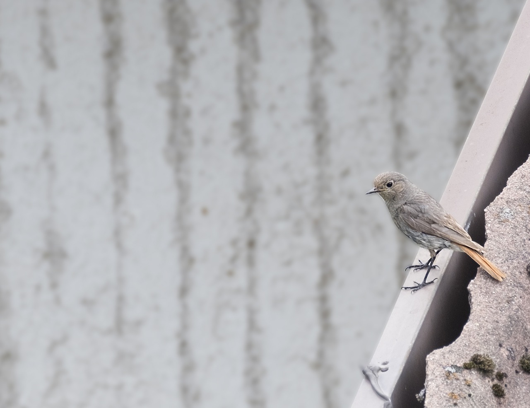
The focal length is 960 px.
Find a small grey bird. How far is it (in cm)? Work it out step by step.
Position in the image: (427, 223)
Edge pixels: (376, 177), (502, 280)
Apparent span = √((502 − 376)² + (280 − 177)²) = 163 px
Physical span ≈ 13.3 cm
Distance = focal length × physical span ÷ apparent span = 960 × 13.3 ÷ 163 = 78.3 cm
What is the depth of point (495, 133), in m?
0.798
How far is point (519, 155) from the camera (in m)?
0.837
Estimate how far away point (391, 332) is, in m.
0.734
